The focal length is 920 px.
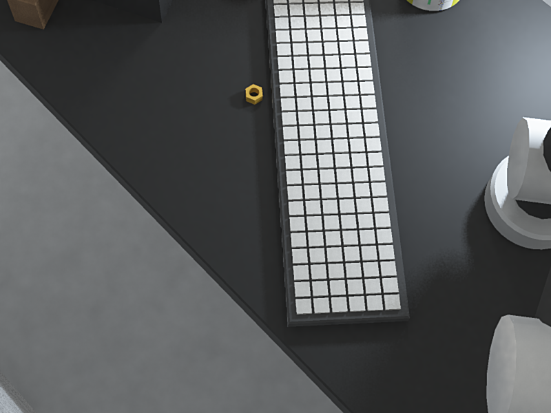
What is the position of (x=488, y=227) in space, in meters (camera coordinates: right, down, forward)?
(0.241, 0.024, 1.037)

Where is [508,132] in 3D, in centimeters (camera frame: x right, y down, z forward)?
(27.6, -8.8, 108.9)

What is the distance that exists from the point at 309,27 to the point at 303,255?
29.8 centimetres

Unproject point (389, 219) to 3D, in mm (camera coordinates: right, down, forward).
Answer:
(126, 15, 1018)

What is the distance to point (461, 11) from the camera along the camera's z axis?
1.157 metres

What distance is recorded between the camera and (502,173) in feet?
3.368

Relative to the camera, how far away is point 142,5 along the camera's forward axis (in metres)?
1.114

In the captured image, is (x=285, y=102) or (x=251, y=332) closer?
(x=285, y=102)

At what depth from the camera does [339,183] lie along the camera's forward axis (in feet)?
3.403

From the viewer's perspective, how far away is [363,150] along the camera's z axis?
3.452ft

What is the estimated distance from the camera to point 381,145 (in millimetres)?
1059

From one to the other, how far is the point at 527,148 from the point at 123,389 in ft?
2.989

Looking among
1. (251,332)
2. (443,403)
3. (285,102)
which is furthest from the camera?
(251,332)

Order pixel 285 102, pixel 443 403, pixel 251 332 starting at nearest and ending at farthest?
pixel 443 403
pixel 285 102
pixel 251 332

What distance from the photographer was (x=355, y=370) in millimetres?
965

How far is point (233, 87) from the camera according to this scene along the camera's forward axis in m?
1.099

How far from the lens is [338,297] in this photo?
0.979 meters

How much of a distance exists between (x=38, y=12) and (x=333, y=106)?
368 mm

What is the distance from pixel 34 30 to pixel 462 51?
0.526m

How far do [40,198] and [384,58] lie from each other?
837 millimetres

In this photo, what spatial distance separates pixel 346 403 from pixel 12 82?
44.75 inches

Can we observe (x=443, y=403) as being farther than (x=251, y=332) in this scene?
No
